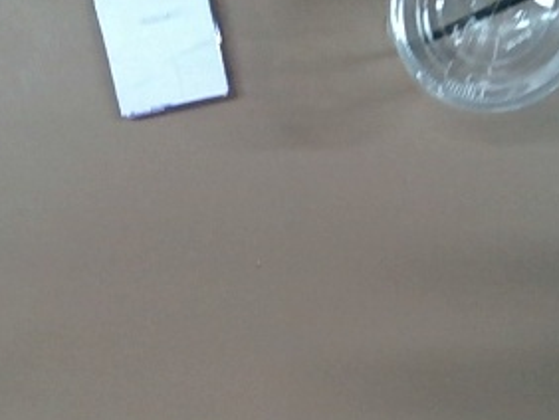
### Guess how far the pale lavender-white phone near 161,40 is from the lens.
51.0 cm.

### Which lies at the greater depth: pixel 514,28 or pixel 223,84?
Pixel 223,84.

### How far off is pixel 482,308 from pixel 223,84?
23.6 cm.

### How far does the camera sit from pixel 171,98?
51.5 cm.

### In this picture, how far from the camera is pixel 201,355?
54.8 cm.

